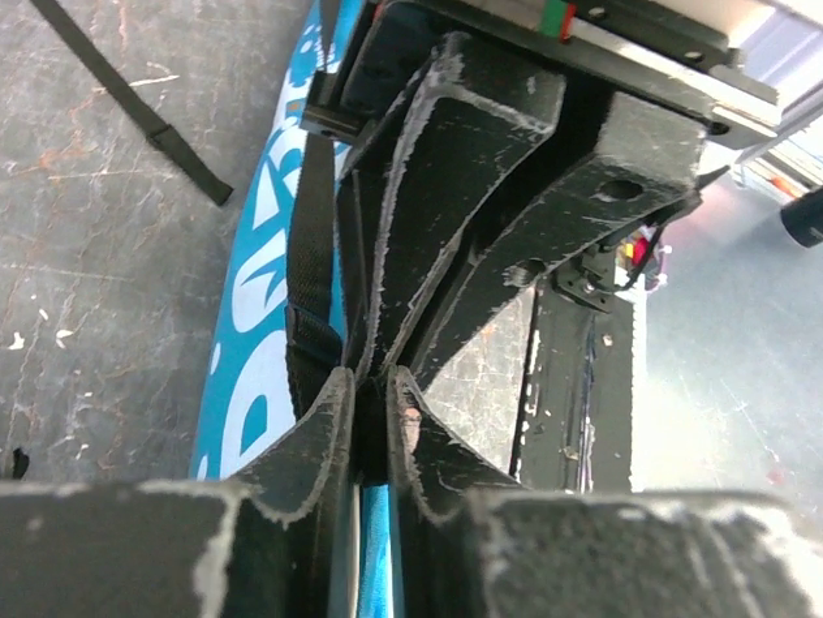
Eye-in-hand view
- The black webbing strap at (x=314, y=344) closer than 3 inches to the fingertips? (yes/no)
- yes
